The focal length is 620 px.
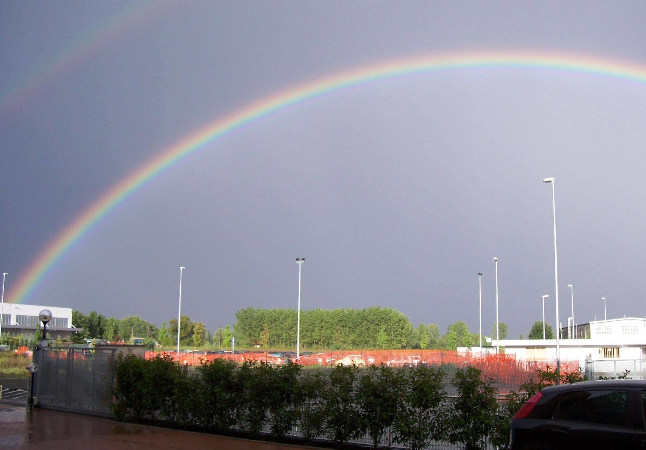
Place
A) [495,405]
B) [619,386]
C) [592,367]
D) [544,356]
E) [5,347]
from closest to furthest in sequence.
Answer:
[619,386] → [495,405] → [592,367] → [544,356] → [5,347]

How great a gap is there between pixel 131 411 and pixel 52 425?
6.69 ft

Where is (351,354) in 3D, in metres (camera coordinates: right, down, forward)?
(2.33, 10.52, 50.12)

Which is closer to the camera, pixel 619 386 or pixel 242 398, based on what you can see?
pixel 619 386

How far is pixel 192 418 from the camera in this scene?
51.1 feet

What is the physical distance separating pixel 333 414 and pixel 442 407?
7.75 feet

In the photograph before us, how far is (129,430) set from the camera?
49.9 ft

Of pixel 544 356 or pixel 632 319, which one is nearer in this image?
pixel 544 356

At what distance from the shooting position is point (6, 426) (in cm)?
1579

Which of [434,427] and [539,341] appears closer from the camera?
[434,427]

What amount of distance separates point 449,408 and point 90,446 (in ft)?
24.3

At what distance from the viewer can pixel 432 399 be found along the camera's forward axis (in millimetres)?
11944

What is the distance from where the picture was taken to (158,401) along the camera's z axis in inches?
642

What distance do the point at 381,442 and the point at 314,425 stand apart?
1.47 meters

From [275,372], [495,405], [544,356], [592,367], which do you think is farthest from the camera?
[544,356]

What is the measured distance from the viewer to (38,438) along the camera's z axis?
46.0 feet

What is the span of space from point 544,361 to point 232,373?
3270 cm

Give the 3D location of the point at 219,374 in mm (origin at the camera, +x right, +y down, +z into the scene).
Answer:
(-2527, 3652, 15131)

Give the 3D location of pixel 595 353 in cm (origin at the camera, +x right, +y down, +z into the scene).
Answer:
(2565, 1207, 5821)

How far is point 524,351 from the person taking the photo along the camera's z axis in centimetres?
5878

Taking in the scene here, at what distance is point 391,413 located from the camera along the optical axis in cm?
1237

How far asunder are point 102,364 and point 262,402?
7.06 m

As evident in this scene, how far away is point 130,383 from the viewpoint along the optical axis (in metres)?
17.1
